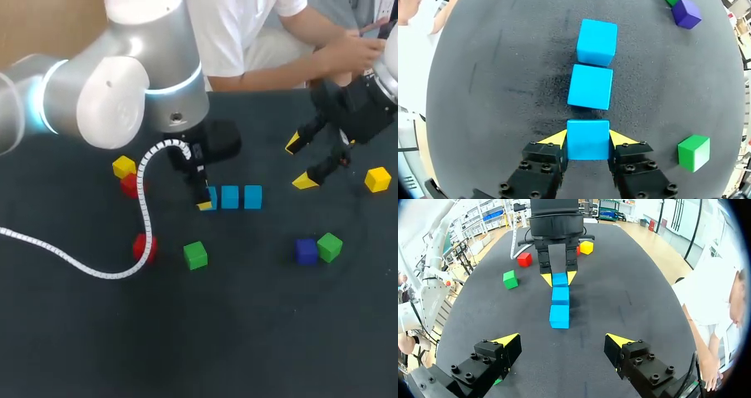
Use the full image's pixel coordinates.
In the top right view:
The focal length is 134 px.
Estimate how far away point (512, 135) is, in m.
0.12
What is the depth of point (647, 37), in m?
0.14
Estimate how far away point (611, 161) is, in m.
0.09
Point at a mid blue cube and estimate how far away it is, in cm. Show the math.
Position in the image: (590, 87)
Edges: (587, 108), (593, 67)
Apparent span = √((593 - 587)² + (108 - 67)²) = 41 px
Real span ≈ 3.1 cm
Depth = focal length × real span / apparent span = 134 × 3.1 / 41 = 10.1 cm
